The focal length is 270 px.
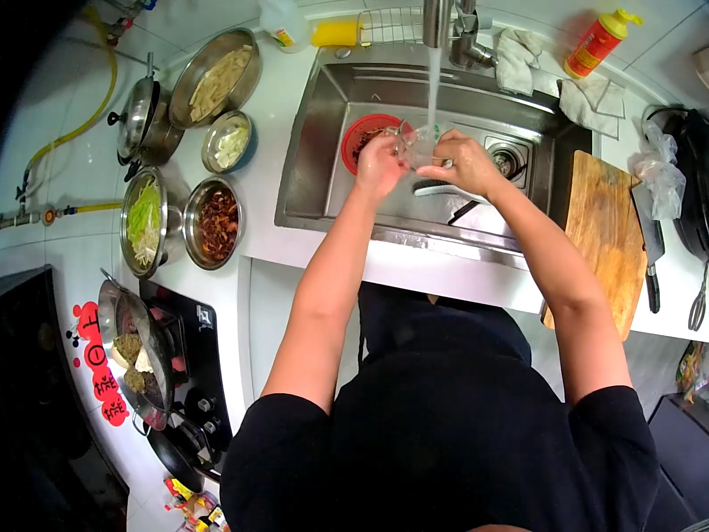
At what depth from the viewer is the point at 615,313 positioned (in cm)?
35.0

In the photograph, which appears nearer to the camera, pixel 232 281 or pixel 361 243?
pixel 361 243

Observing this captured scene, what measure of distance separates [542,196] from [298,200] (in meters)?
0.59

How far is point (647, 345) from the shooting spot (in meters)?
0.80

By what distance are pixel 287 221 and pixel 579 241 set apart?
22.47 inches

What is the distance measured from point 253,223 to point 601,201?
0.71 m

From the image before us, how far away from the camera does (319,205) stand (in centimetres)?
68.7

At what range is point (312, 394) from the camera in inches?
9.37

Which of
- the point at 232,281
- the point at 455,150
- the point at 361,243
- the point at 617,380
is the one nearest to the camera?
the point at 617,380

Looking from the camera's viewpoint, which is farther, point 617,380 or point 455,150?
point 455,150

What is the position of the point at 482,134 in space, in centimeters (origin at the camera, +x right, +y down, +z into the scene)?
(31.8, -34.8, 58.9)

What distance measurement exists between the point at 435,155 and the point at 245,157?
41.8 cm

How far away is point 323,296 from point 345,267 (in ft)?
0.17

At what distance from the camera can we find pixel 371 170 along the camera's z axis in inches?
15.56

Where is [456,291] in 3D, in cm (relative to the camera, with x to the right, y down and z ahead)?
(18.6, 4.6, 47.0)

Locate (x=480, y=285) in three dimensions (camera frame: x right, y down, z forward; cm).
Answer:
(23.3, 3.6, 46.5)

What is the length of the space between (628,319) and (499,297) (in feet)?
1.06

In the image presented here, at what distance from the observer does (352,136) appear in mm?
637

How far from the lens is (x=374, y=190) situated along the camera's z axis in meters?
0.41

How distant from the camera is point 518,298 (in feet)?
1.47

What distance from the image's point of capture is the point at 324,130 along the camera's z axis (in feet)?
2.02

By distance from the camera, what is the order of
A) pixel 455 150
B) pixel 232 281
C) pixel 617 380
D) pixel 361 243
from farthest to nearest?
pixel 232 281 → pixel 361 243 → pixel 455 150 → pixel 617 380
